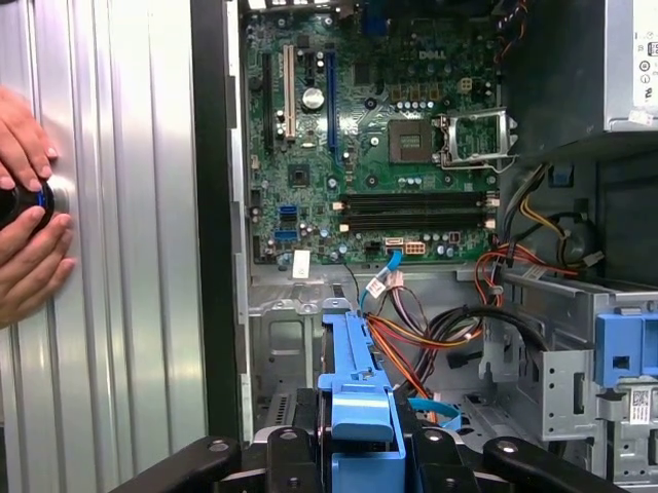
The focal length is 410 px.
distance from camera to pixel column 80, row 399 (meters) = 0.427
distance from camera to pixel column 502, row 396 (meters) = 0.404
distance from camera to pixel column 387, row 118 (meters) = 0.396
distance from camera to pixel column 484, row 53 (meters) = 0.392
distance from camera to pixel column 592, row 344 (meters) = 0.264
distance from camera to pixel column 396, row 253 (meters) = 0.364
